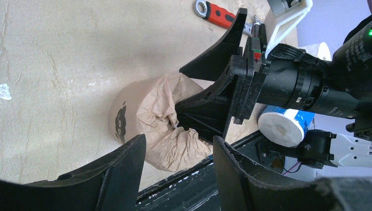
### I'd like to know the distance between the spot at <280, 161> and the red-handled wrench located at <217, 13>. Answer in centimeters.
about 44.0 cm

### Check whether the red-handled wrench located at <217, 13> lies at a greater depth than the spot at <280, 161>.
nope

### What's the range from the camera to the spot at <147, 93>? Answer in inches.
about 7.3 in

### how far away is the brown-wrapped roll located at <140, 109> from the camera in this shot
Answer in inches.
about 7.0 in

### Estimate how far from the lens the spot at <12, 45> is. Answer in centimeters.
about 20.5 cm

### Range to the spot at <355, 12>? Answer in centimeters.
about 57.2 cm

